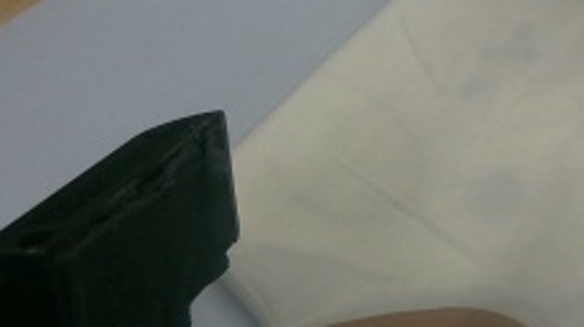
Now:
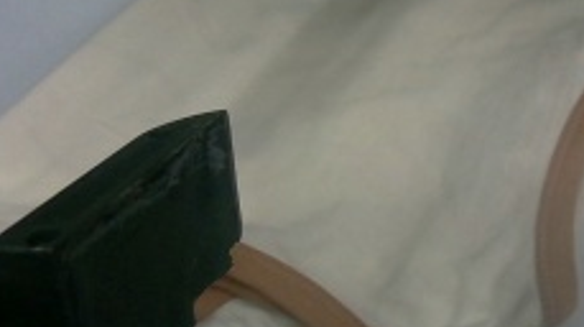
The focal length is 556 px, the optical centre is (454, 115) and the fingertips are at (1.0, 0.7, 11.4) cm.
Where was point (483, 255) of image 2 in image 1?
out of view
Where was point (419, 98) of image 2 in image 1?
out of view
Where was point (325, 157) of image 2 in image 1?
[582, 230]
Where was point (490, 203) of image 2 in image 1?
out of view
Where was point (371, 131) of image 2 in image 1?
out of view
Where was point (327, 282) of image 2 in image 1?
out of view
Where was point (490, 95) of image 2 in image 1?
out of view
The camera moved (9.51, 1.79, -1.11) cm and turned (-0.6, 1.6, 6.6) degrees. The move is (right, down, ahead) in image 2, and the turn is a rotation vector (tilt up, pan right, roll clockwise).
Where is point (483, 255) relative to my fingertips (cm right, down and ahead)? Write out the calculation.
In image 1: out of view, so can't triangulate
Depth ≈ 19.1 cm
Right of the camera = (x - centre x) × depth / focal length = (483 - 454) × 19.1 / 556 = 1.0 cm
Down from the camera = (y - centre y) × depth / focal length = (255 - 115) × 19.1 / 556 = 4.8 cm
From the fingertips = (right, down, depth) - fingertips = (1.0, 4.8, 19.1) - (1.0, 0.7, 11.4) = (0.0, 4.1, 7.7) cm
If I closed now, would that point be between the fingertips? no
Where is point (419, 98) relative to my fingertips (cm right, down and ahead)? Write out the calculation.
In image 1: out of view, so can't triangulate
Depth ≈ 23.0 cm
Right of the camera = (x - centre x) × depth / focal length = (419 - 454) × 23.0 / 556 = -1.4 cm
Down from the camera = (y - centre y) × depth / focal length = (98 - 115) × 23.0 / 556 = -0.7 cm
From the fingertips = (right, down, depth) - fingertips = (-1.4, -0.7, 23.0) - (1.0, 0.7, 11.4) = (-2.4, -1.4, 11.6) cm
If I closed now, would that point be between the fingertips? no
